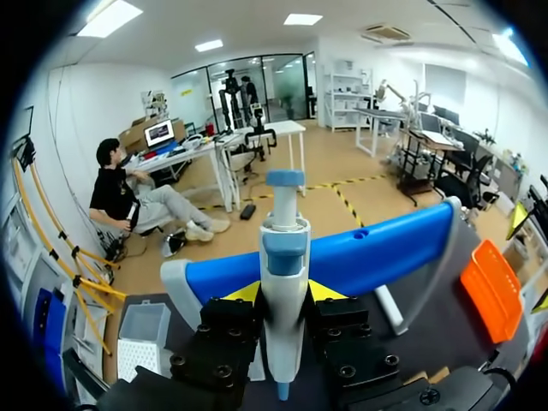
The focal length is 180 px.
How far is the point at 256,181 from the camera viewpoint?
2.319m

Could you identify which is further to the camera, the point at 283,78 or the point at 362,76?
the point at 283,78

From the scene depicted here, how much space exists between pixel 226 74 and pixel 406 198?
5.325 meters

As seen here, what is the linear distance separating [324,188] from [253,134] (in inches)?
40.68

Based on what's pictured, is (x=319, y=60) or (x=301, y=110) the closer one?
(x=319, y=60)

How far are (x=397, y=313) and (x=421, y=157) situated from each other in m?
2.563

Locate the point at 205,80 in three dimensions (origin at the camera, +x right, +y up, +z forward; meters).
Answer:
(-2.202, 3.831, 3.834)

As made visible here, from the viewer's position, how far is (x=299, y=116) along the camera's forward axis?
510.3cm

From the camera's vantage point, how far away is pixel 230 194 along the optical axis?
1.911m

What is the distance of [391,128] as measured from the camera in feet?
11.904

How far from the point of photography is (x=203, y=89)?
13.020 ft

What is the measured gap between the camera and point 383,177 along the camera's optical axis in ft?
7.023

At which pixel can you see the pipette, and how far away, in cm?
[284, 244], 7.8 cm

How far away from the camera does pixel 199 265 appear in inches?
4.59

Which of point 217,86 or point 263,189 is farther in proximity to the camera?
point 217,86

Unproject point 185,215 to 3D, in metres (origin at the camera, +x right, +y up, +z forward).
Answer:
(-0.798, -0.010, 1.343)

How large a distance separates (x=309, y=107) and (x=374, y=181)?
403.4cm

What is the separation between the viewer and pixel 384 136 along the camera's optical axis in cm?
354.3
